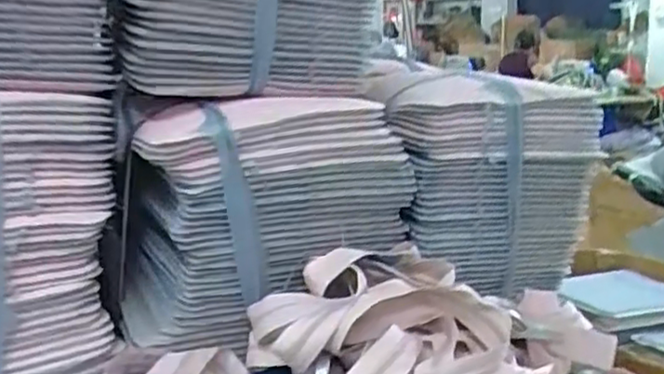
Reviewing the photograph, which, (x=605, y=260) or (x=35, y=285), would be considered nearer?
(x=35, y=285)

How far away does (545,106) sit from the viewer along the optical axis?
0.94 meters

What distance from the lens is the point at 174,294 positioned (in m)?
0.77

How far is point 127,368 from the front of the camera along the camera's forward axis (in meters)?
0.75

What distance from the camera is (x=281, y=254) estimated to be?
0.80 m

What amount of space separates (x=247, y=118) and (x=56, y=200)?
0.23 meters

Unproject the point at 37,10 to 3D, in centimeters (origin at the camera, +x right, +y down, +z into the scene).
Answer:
(-28.5, -17.1, 68.2)

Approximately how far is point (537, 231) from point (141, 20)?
58.8cm

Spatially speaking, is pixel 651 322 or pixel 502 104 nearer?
pixel 502 104

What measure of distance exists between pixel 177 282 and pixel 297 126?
0.21 m

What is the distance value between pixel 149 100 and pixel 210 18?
11.5cm

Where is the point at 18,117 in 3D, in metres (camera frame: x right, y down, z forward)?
(-0.308, -0.068, 0.691)

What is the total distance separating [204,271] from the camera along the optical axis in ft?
2.51

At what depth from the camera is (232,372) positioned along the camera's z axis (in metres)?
0.78

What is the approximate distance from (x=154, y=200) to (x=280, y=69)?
203 mm

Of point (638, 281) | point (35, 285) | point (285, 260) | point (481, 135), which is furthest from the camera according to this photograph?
point (638, 281)

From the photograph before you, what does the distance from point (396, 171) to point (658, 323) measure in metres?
0.70

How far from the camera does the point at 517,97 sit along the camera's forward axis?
0.93 m

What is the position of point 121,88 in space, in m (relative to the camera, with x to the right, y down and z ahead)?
(-0.229, -0.107, 0.764)

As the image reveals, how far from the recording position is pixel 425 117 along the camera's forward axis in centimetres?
87.0

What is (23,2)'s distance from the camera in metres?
0.67

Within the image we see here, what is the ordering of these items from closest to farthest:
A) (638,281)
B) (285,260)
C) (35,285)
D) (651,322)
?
1. (35,285)
2. (285,260)
3. (651,322)
4. (638,281)

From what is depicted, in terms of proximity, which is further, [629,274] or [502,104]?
[629,274]
